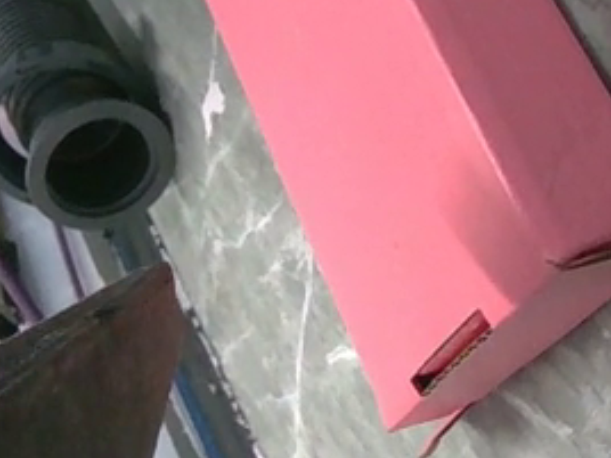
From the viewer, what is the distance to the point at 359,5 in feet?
0.549

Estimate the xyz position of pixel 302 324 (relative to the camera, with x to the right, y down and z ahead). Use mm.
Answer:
(0, 29, 314)

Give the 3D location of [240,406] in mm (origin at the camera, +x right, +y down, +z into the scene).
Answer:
(-24, 69, 403)

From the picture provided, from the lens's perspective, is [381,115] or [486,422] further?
[486,422]

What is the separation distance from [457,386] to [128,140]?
0.244 meters

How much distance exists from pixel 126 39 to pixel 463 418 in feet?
0.836

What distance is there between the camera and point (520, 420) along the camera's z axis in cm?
20.5

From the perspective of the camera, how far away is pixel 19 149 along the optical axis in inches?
16.03

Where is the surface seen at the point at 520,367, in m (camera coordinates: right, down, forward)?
(0.041, 0.026, 0.187)

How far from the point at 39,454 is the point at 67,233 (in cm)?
57.6

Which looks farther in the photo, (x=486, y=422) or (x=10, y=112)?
(x=10, y=112)

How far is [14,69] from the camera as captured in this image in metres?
0.381

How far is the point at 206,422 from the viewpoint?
468mm

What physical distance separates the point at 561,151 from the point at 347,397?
0.541 ft

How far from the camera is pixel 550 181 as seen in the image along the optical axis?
0.140m

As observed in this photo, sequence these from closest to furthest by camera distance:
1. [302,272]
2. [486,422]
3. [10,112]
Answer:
1. [486,422]
2. [302,272]
3. [10,112]

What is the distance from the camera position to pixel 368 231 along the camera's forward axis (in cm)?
18.5

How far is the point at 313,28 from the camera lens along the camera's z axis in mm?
187

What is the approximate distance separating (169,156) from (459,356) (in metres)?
0.249

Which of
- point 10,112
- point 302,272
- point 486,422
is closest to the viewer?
point 486,422

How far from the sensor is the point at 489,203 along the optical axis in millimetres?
144

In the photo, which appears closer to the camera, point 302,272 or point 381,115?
point 381,115
